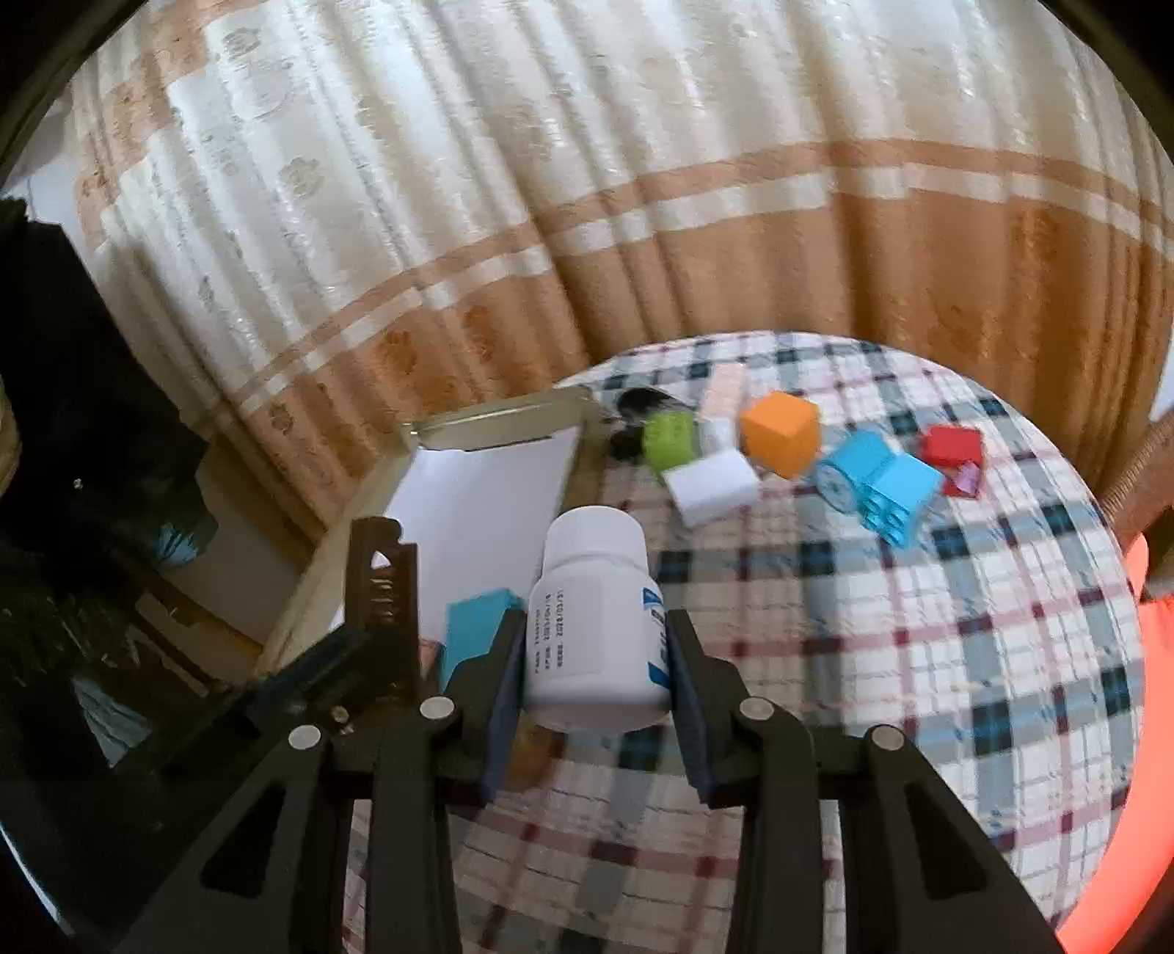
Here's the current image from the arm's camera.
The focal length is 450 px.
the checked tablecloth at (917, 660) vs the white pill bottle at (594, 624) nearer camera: the white pill bottle
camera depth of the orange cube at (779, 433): 254 millimetres
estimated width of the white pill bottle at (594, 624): 33 millimetres
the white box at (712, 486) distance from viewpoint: 265 millimetres
